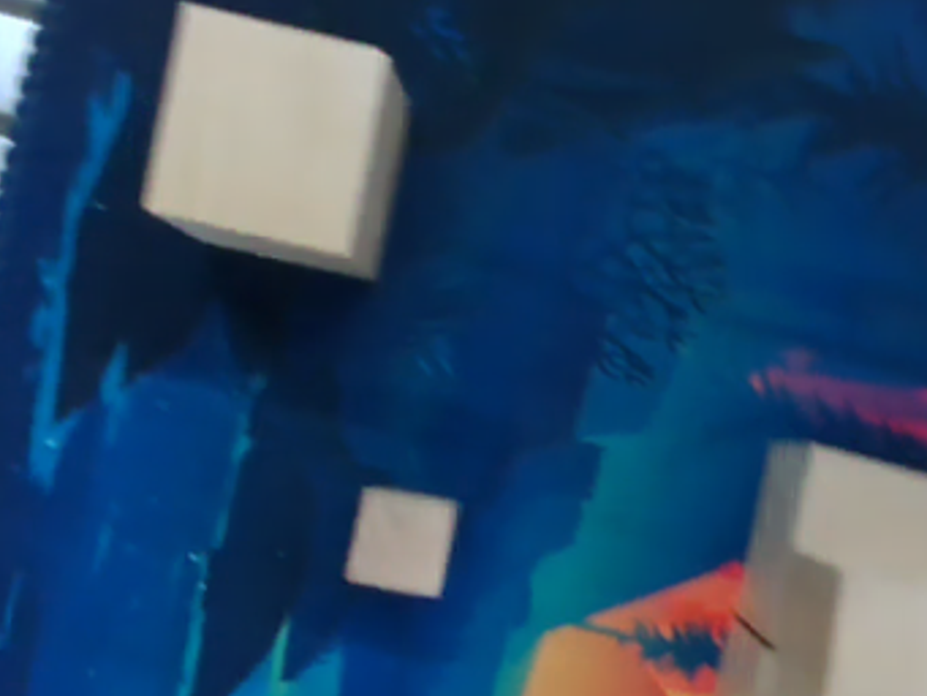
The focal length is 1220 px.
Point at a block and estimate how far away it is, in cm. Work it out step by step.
Location: (403, 531)
Edges: (391, 591), (412, 493)
Span in pixels = √((412 − 391)² + (591 − 493)²) = 100 px
Actual span ≈ 3.2 cm
Distance = focal length × actual span / span in pixels = 1220 × 3.2 / 100 = 39.0 cm
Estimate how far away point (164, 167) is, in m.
0.357
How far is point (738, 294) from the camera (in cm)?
42.6
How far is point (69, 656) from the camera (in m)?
0.413
